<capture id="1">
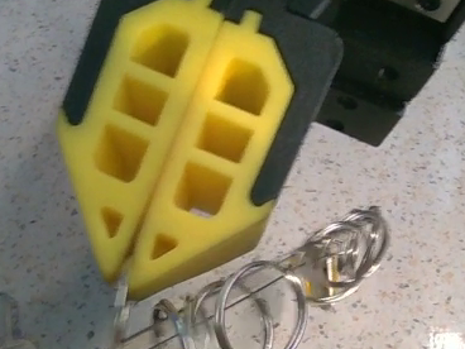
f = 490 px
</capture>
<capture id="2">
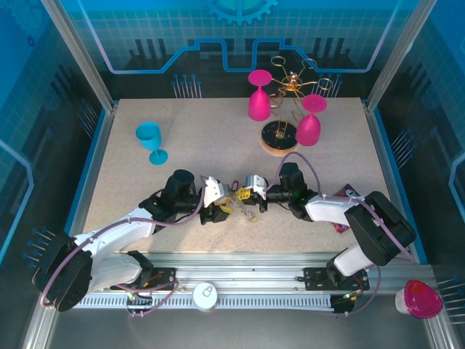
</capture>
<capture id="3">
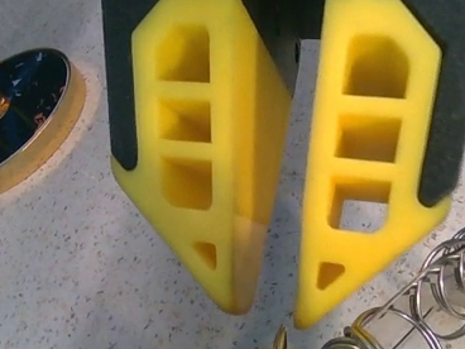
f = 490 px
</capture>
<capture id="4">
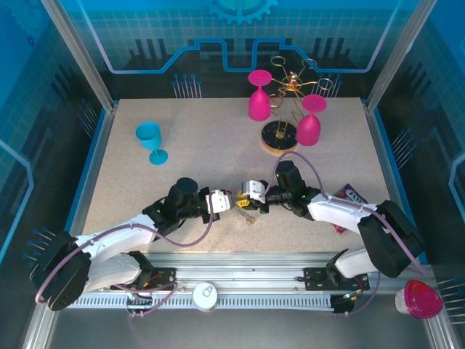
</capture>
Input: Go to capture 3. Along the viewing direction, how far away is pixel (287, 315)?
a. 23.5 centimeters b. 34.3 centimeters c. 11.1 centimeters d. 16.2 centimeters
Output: a
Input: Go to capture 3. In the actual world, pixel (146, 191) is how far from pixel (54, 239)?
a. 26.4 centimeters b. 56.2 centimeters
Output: a
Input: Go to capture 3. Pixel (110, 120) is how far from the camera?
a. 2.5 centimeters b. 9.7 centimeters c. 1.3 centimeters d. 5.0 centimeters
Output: b
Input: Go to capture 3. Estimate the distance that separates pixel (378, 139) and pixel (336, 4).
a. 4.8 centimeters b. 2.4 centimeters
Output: b
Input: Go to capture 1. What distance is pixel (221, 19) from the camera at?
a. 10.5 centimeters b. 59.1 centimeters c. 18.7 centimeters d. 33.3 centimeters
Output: a
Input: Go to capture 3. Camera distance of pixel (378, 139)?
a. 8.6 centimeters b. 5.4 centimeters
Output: a
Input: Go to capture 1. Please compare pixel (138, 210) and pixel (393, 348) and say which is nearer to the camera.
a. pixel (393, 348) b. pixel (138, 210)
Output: b
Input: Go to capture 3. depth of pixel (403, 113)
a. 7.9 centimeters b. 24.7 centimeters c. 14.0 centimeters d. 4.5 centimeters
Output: a
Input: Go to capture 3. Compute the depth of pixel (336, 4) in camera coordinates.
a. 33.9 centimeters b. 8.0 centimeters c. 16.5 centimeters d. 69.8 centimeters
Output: b
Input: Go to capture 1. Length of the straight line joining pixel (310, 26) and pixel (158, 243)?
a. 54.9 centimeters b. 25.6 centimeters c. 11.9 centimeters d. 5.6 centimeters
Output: d
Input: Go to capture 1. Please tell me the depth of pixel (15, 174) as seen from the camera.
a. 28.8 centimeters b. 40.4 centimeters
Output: a
